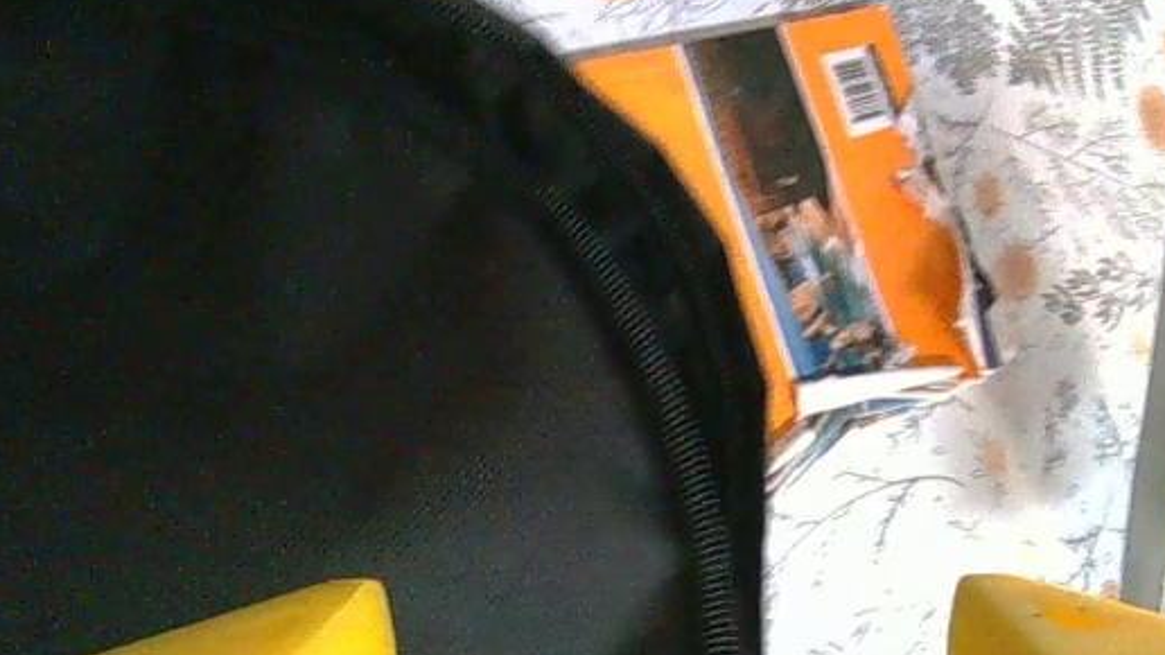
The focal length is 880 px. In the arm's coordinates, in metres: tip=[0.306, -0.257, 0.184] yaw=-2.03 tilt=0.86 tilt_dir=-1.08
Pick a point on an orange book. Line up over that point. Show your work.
Orange book: at (780, 118)
Going straight down, the gripper lands at: (437, 568)
Error right in the image ≈ 0.154 m
Error up in the image ≈ 0.147 m
Image right, in the arm's axes = (cos(yaw), sin(yaw)) = (cos(-2.03), sin(-2.03)) = (-0.443, -0.896)
Image up, in the arm's axes = (-sin(yaw), cos(yaw)) = (0.896, -0.443)
Move = error right · image right + error up · image up = 0.154 · (-0.443, -0.896) + 0.147 · (0.896, -0.443) = (0.063, -0.203) m
Target = tip + move = (0.306, -0.257) + (0.063, -0.203) = (0.369, -0.460) m
Length of the move = √(0.063² + (-0.203)²) = 0.213 m
Lined up before moving (within 0.02 m)? 0.213 ≥ 0.02, so no
